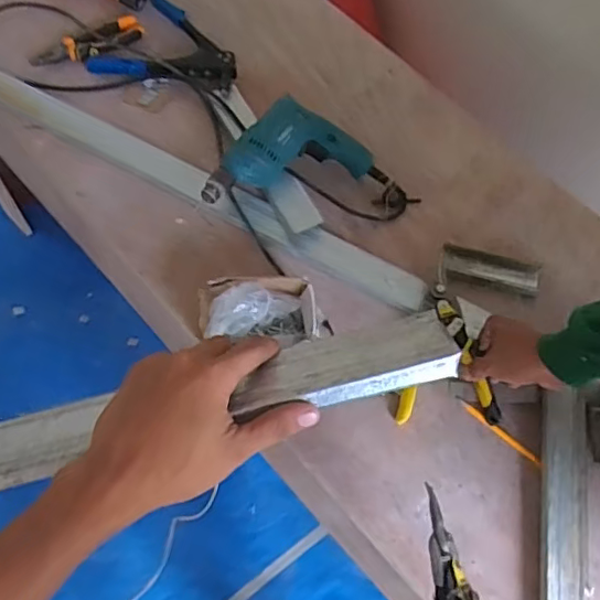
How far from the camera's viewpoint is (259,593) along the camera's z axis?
1.354 m

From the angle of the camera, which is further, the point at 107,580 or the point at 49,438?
the point at 107,580

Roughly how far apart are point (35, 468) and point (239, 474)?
1035 millimetres

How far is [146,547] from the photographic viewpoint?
4.329 feet

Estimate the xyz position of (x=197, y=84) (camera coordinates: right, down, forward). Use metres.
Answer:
(-0.170, -0.359, 1.038)

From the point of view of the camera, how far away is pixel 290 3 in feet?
3.769

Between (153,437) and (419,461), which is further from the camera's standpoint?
(419,461)

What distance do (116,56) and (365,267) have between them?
0.558 meters

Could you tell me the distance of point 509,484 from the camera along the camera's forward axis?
2.580ft

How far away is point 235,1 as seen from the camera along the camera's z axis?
3.756 ft

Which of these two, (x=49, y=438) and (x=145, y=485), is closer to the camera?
(x=145, y=485)

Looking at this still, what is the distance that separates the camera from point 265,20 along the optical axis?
3.709 feet

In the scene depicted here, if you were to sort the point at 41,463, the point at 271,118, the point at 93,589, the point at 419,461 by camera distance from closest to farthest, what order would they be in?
the point at 41,463 < the point at 419,461 < the point at 271,118 < the point at 93,589

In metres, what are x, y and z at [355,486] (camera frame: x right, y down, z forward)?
(0.070, 0.234, 0.780)

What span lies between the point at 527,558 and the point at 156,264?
0.622 m

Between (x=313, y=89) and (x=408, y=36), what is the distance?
0.680m

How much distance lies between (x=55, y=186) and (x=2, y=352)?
78.3 cm

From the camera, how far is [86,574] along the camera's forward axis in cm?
129.1

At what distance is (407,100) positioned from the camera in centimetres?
107.7

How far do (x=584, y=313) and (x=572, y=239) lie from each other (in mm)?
349

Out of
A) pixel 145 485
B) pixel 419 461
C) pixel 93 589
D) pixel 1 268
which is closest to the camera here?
pixel 145 485

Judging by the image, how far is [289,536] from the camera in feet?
4.793

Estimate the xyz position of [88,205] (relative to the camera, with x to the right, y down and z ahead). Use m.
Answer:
(-0.327, -0.146, 0.963)
